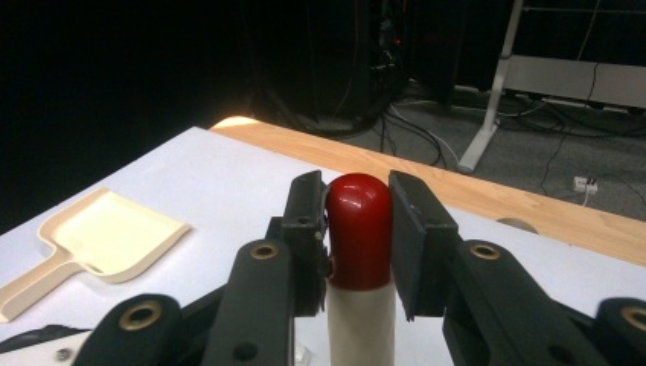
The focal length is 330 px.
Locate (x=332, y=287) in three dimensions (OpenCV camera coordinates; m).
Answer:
(0.003, 0.030, 0.094)

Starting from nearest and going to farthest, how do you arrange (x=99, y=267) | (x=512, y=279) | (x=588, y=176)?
(x=512, y=279), (x=99, y=267), (x=588, y=176)

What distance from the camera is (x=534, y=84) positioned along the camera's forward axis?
57.65 inches

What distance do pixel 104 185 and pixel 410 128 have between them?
62.12 inches

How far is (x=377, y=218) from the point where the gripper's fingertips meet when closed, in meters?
0.02

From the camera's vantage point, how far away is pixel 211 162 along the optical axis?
524 mm

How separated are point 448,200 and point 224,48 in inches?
47.91

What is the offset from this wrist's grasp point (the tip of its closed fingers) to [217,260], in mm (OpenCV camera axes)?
(-125, 79, 253)

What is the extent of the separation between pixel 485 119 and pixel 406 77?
1.997 feet

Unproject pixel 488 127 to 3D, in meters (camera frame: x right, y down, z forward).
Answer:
(0.829, -0.277, 1.651)

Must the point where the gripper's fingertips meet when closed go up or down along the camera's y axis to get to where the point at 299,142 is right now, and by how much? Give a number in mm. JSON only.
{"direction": "up", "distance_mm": 77}

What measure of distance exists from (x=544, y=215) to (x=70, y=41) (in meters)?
1.02

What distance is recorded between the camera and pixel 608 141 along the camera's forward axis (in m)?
1.57

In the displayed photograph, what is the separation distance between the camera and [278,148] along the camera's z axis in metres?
0.57

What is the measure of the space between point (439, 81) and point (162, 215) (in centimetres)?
160.1

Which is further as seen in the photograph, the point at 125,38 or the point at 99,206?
the point at 125,38

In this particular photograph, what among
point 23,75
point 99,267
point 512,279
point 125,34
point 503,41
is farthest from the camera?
point 503,41

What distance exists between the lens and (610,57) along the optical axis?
4.360 ft

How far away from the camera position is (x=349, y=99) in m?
1.68

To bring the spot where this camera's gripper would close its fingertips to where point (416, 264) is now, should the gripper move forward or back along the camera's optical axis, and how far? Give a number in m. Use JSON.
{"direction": "back", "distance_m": 0.037}

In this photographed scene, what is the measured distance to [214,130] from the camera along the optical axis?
25.46 inches

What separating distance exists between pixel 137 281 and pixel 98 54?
749 millimetres

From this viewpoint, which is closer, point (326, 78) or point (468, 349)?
point (468, 349)

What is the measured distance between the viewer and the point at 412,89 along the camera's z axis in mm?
2135

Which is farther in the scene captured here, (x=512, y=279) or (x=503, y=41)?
(x=503, y=41)

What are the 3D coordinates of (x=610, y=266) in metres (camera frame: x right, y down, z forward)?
(0.281, 0.081, 0.321)

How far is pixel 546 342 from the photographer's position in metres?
0.05
